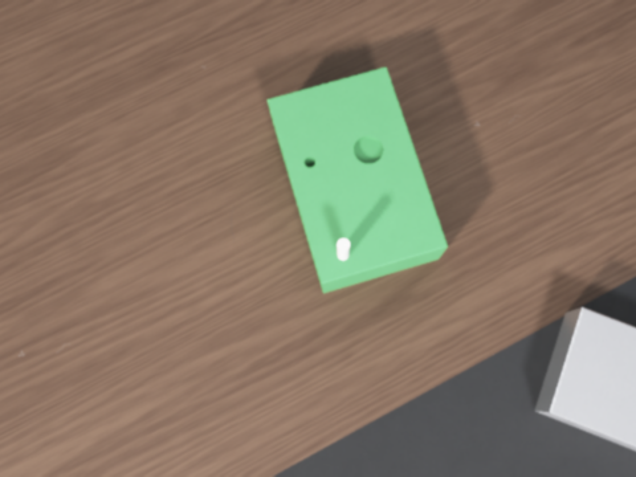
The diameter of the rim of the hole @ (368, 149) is 0.014 metres.
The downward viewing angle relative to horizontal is 77°.
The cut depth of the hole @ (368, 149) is 0.004 metres.
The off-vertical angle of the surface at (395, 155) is 90°.
